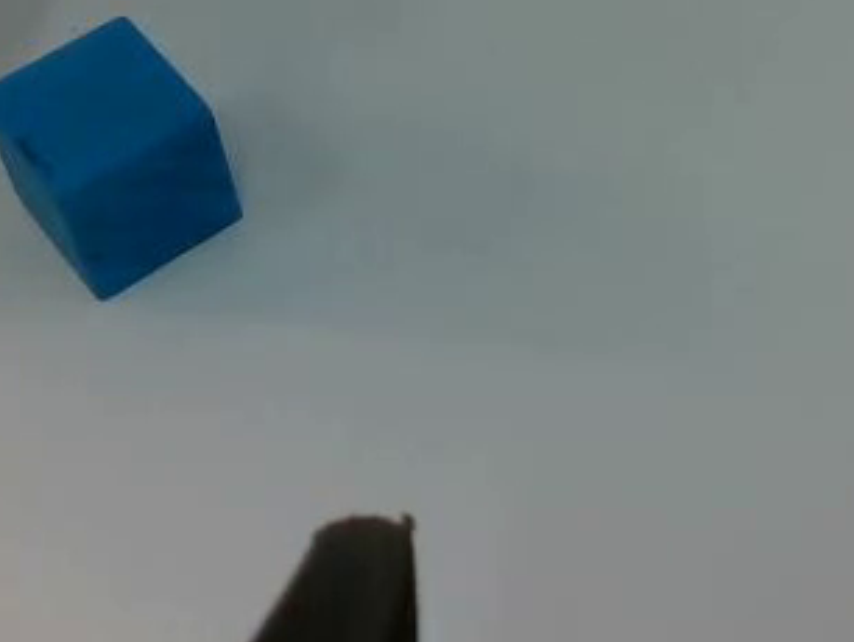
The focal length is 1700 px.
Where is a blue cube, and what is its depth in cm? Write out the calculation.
Position in the image: (107, 140)
Edges: (54, 52), (176, 255)
Size in the image = sqrt((176 - 54)^2 + (255 - 52)^2) = 237 px
True size ≈ 6.7 cm
Distance from the camera = focal length * true size / size in the image = 1700 * 6.7 / 237 = 48.1 cm
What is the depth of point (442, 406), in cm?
45.7
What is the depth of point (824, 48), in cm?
53.0
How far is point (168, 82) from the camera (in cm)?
47.5
